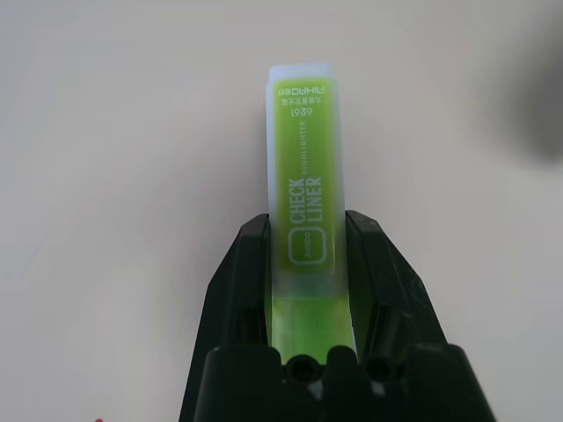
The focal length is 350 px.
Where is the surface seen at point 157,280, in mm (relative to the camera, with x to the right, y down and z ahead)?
(-51, 28, 142)

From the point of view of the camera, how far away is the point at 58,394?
0.444 ft

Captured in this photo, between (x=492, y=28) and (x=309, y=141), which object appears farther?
(x=492, y=28)

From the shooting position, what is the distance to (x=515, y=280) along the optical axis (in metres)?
0.130

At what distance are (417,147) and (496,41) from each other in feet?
0.199

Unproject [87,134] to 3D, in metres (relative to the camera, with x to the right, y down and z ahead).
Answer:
(-0.091, -0.036, 0.161)

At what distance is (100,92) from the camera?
0.165 meters

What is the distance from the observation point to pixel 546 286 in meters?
0.128

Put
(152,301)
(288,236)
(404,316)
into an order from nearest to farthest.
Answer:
(404,316) → (288,236) → (152,301)

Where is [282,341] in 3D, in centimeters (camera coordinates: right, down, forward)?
(0.0, 4.0, 10.8)

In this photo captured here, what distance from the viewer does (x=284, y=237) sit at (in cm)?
11.1

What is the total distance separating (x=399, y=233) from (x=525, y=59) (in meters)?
0.094

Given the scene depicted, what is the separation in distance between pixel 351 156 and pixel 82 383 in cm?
14.1

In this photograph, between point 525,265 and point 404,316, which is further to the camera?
point 525,265

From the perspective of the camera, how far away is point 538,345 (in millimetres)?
124

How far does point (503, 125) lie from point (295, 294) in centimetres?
11.3

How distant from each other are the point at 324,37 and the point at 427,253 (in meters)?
0.107

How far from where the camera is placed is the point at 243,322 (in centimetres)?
7.6

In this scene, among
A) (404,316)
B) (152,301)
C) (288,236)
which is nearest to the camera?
(404,316)

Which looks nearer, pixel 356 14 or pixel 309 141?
pixel 309 141

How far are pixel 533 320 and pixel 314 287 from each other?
0.086m

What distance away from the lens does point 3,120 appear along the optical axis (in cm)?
16.7

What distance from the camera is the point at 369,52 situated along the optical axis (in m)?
0.156
